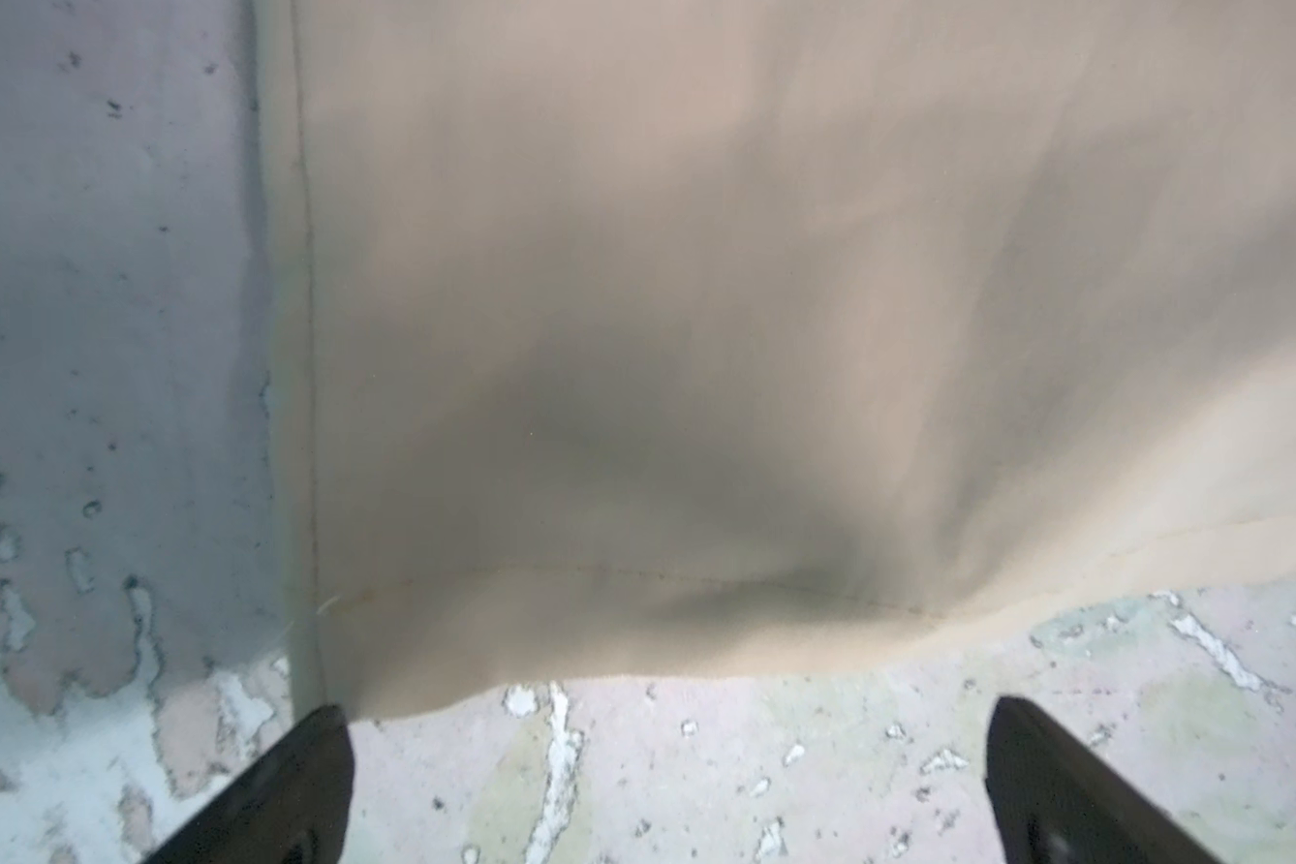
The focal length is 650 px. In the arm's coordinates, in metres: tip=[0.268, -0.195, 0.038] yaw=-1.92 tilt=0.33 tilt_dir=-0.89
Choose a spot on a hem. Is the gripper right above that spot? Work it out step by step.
Hem: pixel (538, 627)
Where the gripper would land: (634, 605)
Error right in the image ≈ -0.018 m
Error up in the image ≈ -0.002 m
Image right, in the arm's axes = (cos(yaw), sin(yaw)) = (cos(-1.92), sin(-1.92)) = (-0.342, -0.940)
Image up, in the arm's axes = (-sin(yaw), cos(yaw)) = (0.940, -0.342)
Move = error right × image right + error up × image up = -0.018 × (-0.342, -0.940) + (-0.002) × (0.940, -0.342) = (0.004, 0.018) m
Target = tip + move = (0.268, -0.195) + (0.004, 0.018) = (0.272, -0.177) m
Length of the move = √(0.004² + 0.018²) = 0.018 m
Lined up (within 0.02 m)? 0.018 < 0.02, so yes
